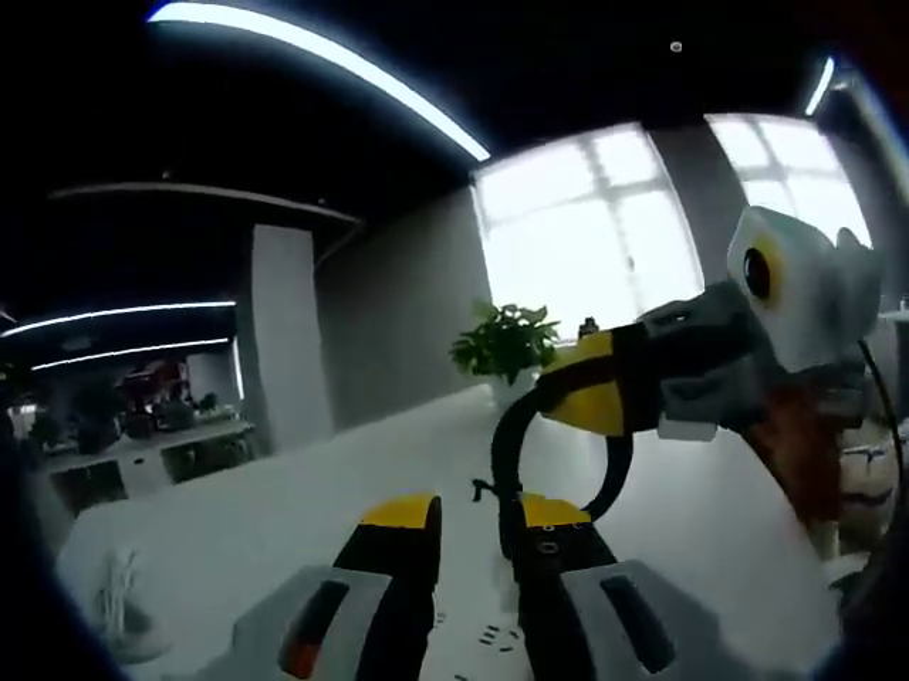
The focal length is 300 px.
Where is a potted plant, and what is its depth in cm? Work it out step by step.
Position in the image: (509, 344)
Endpoints: (474, 375), (537, 309)
Apparent size = √((537 - 474)² + (375 - 309)²) = 91 px
Actual size ≈ 30.4 cm
Distance from the camera = focal length · actual size / apparent size = 300 · 30.4 / 91 = 100.2 cm
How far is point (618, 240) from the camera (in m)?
1.955
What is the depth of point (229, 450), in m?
2.912
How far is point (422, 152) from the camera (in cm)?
230.1
